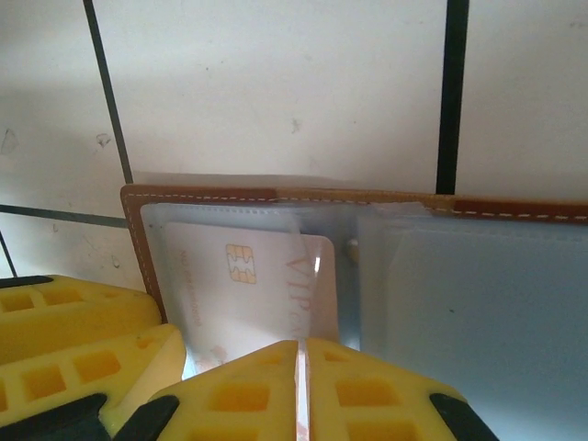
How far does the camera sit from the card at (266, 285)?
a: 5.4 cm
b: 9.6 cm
b
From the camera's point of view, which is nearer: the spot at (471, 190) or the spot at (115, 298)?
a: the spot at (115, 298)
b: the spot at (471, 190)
b
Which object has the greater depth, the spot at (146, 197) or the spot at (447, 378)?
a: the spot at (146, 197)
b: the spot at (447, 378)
a
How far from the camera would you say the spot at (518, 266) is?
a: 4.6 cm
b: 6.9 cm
b
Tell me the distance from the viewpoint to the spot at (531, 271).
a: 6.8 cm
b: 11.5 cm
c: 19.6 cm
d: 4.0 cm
a
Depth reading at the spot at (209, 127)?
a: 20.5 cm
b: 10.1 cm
b
